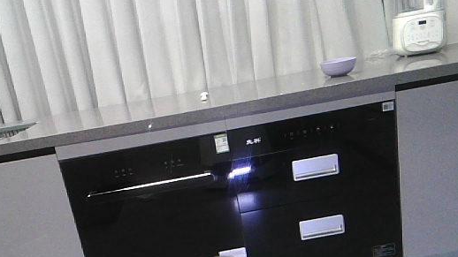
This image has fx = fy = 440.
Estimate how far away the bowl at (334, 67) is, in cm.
150.7
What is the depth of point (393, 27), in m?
1.88
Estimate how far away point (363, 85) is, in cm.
146.1
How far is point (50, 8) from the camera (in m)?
1.98
